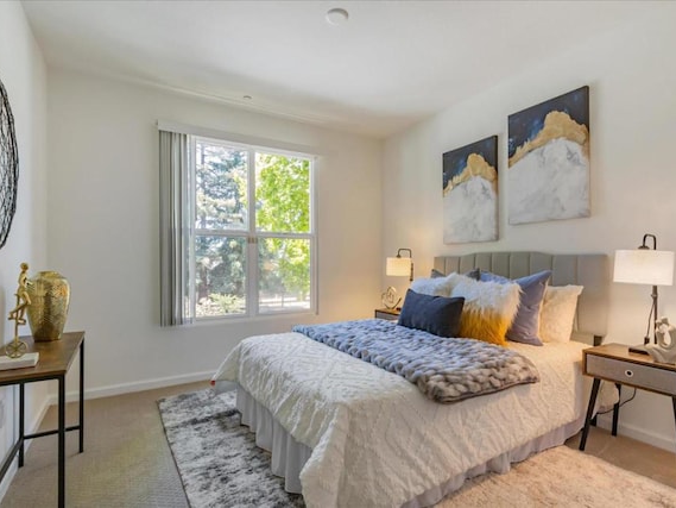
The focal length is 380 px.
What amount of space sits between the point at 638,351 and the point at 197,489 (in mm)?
2509

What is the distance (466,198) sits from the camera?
3.62 metres

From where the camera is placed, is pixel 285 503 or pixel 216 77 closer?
pixel 285 503

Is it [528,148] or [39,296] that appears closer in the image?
[39,296]

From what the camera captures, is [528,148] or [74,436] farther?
[528,148]

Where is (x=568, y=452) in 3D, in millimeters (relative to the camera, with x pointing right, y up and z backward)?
(1363, -1172, -2188)

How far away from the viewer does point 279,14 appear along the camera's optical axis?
7.96 feet

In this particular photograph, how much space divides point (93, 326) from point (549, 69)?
4308 millimetres

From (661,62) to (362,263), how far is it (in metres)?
3.22

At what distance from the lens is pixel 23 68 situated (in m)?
2.47

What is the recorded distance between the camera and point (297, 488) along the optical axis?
1.86m

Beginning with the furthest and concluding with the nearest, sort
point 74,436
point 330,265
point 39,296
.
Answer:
point 330,265 > point 74,436 > point 39,296

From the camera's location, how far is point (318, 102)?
3786 mm

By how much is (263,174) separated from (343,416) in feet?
10.1

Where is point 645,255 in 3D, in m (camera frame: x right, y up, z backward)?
(1.71, -0.01, -2.04)

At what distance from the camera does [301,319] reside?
13.9 ft

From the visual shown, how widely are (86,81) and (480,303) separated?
3.69 m

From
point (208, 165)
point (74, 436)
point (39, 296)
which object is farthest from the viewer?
point (208, 165)

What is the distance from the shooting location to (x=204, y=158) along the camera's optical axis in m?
3.75

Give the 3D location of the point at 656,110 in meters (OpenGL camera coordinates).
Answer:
(2.02, 0.91, -2.33)

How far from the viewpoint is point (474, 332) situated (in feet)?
8.31

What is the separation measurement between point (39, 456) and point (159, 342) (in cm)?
132

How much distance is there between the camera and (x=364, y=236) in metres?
4.72
